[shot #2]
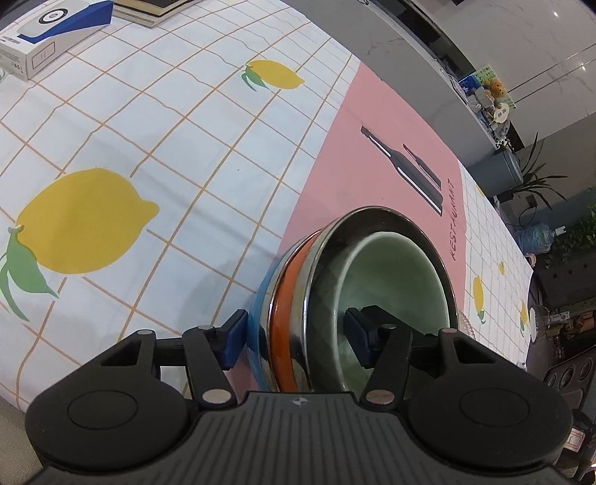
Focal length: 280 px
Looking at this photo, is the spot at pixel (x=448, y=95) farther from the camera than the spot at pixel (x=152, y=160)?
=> Yes.
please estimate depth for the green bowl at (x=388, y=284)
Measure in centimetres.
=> 16.6
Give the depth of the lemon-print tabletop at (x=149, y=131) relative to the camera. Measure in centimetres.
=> 17.5
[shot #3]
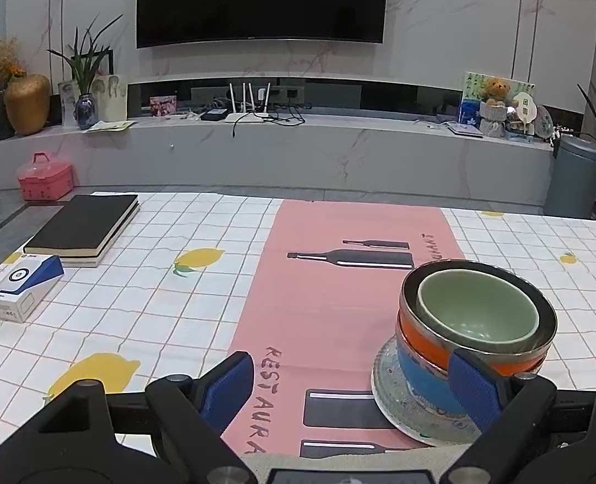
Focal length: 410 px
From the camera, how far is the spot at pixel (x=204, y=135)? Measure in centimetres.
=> 180.3
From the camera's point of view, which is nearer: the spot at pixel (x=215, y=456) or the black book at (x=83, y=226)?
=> spot at pixel (x=215, y=456)
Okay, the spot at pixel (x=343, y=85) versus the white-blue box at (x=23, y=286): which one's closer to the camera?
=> white-blue box at (x=23, y=286)
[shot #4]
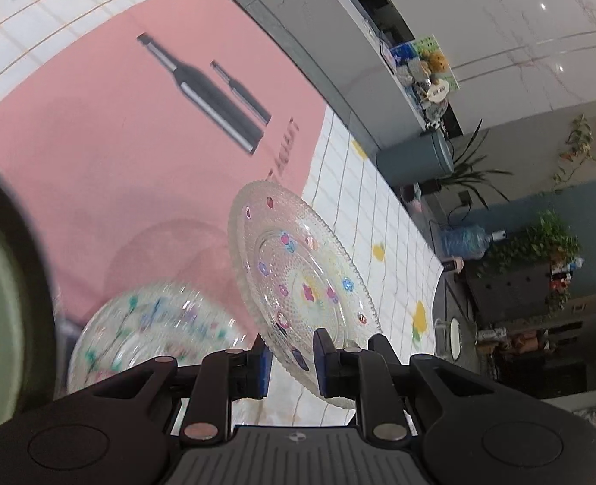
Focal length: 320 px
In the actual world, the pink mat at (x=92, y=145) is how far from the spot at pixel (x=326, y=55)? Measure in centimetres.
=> 149.3
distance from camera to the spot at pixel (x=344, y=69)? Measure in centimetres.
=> 142.8
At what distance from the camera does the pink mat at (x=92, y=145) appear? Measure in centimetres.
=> 17.6
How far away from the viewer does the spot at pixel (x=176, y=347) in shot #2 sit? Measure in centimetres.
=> 8.9
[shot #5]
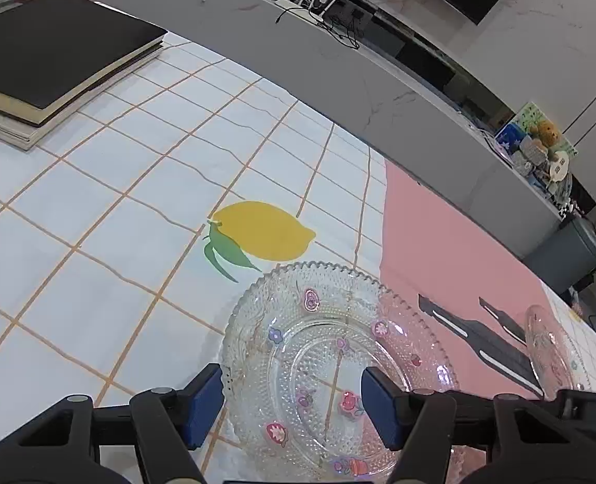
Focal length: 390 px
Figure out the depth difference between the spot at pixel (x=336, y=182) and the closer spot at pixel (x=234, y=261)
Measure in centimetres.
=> 12.0
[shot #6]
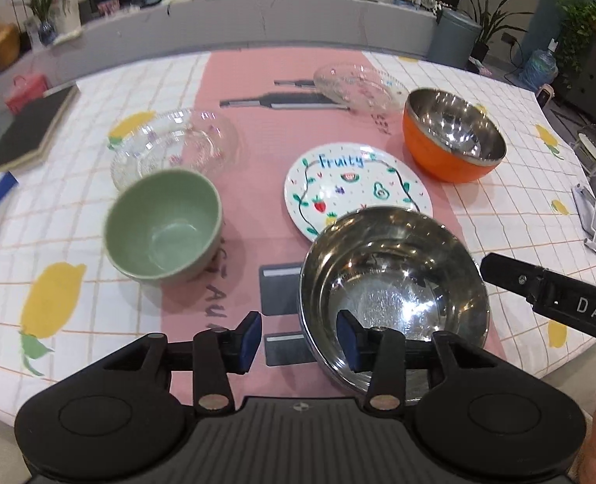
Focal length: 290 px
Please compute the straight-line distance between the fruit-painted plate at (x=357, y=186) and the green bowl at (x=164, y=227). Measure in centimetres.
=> 19.4
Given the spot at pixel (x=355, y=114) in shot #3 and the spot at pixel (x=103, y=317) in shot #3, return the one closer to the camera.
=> spot at pixel (x=103, y=317) in shot #3
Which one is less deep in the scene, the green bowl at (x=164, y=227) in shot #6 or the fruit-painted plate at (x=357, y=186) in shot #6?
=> green bowl
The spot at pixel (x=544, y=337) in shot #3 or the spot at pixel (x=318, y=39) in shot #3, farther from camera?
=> spot at pixel (x=318, y=39) in shot #3
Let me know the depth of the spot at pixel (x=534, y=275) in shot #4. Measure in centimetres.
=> 227.5
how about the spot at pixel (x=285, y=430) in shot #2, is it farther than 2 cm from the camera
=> Yes.
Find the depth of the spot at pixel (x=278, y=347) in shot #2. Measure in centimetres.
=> 11.2
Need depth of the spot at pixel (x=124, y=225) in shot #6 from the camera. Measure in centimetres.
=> 21.2
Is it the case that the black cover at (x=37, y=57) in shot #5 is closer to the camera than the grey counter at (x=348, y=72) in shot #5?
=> Yes.
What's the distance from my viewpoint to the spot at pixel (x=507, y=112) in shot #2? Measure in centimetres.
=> 128.6
